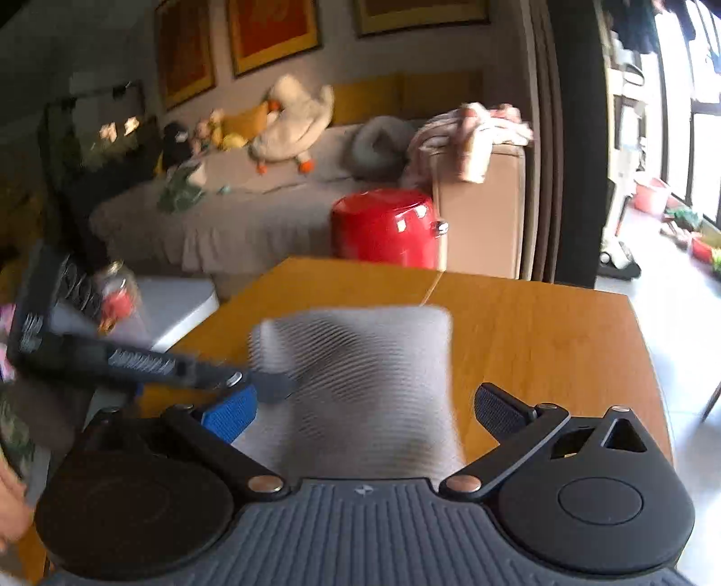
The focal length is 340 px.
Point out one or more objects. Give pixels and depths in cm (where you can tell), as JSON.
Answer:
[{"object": "red round container", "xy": [383, 230], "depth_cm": 68.5}, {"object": "grey striped garment", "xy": [360, 360]}, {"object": "sofa armrest", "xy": [477, 203], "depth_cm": 81.4}, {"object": "wooden table", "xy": [540, 325], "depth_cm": 32.9}]

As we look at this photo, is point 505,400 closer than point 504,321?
Yes

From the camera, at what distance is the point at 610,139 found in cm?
97.4

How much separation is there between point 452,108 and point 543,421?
65.58 inches

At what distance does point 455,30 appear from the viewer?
1174mm

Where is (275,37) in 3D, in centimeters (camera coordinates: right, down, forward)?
(-54.0, -164.1, 151.6)

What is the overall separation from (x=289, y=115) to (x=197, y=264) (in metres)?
0.97

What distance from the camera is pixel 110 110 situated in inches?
79.50

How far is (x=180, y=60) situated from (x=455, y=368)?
2933 millimetres

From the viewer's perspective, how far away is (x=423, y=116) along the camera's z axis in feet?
4.72

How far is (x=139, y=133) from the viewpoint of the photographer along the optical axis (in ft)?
7.33

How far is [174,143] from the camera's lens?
6.635 feet

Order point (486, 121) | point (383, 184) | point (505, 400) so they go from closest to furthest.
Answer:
point (505, 400) < point (486, 121) < point (383, 184)

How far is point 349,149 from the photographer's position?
1499 millimetres

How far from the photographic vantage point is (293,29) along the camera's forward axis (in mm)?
1458

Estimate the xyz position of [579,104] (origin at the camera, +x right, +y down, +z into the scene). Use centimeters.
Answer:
(78.5, -73.8, 88.1)

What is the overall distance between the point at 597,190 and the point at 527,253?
503 millimetres

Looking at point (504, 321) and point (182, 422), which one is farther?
point (504, 321)
